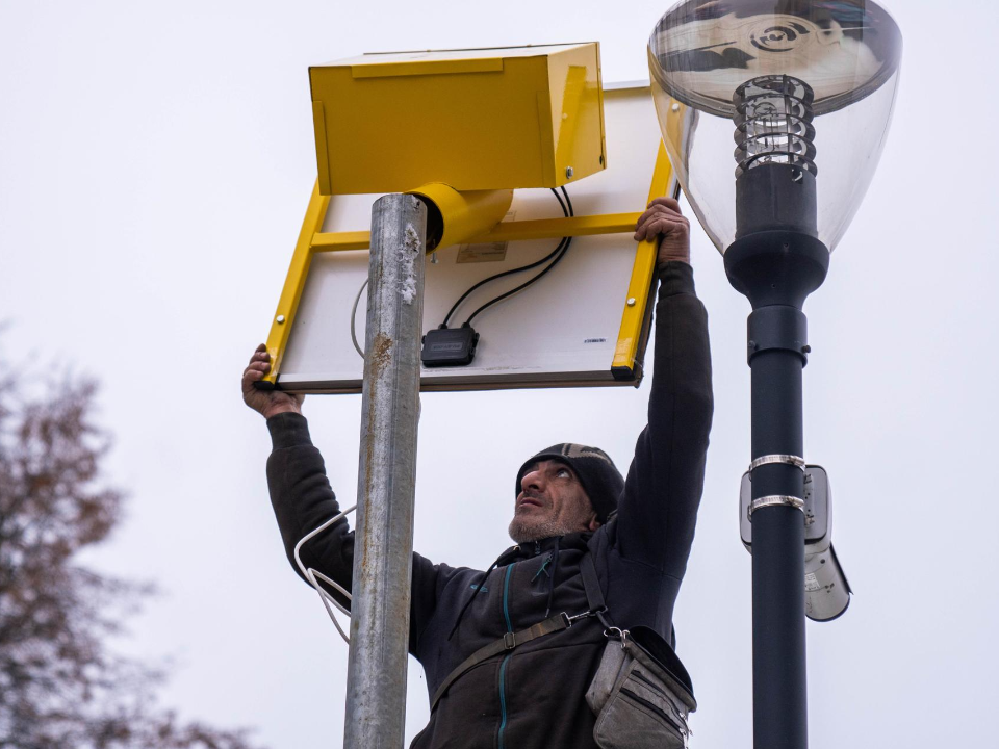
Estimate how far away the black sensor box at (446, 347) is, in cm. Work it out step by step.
Edge pixels: (422, 347), (476, 347)
Real size ~ 17.2 cm
Apparent size = 476 - 422 = 54 px
Focal length ~ 2810 px
Depth = focal length * real size / apparent size = 2810 * 17.2 / 54 = 895.0 cm
